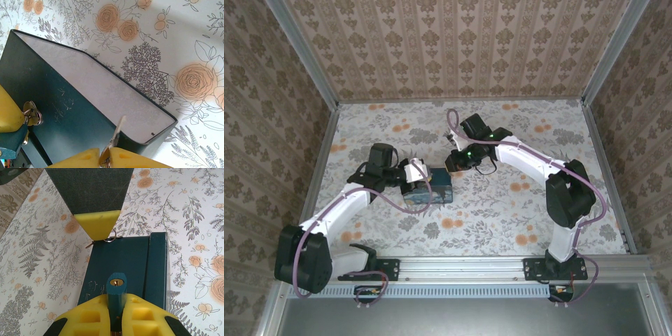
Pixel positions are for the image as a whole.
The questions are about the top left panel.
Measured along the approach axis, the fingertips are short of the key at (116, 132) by 0.013 m.
